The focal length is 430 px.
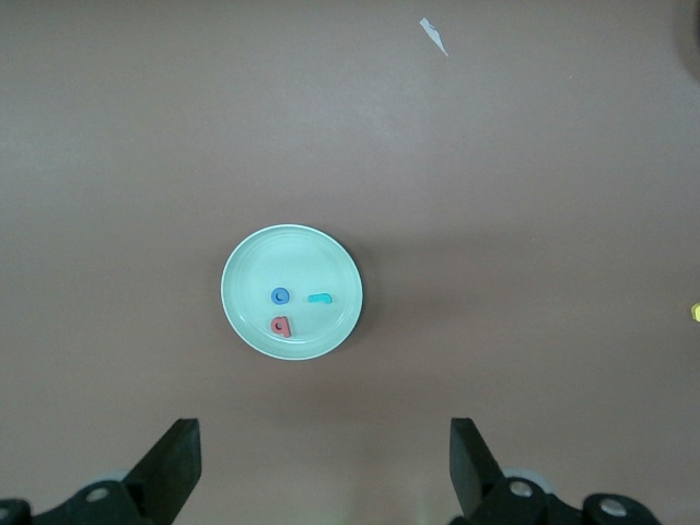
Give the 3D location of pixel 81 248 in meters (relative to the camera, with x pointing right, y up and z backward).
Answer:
(-0.397, 0.027, -0.614)

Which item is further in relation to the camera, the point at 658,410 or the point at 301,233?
the point at 658,410

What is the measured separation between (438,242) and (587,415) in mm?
361

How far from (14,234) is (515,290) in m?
0.731

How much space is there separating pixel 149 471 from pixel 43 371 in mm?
708

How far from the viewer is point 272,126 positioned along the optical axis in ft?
1.851

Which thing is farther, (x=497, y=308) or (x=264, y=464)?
(x=264, y=464)

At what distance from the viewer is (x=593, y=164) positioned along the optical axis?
561mm

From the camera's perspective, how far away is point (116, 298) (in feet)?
2.067

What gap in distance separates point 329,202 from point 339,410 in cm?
32.1

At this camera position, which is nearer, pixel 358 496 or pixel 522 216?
pixel 522 216

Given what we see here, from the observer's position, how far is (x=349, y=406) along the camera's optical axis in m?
0.658

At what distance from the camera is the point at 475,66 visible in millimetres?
538

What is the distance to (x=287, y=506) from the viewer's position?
27.81 inches

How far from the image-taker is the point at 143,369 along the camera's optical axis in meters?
0.656

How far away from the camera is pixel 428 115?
55.5cm

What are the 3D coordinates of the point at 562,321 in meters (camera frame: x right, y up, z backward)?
(0.304, -0.078, -0.613)

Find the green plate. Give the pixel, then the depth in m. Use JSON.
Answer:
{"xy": [330, 259], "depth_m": 0.598}
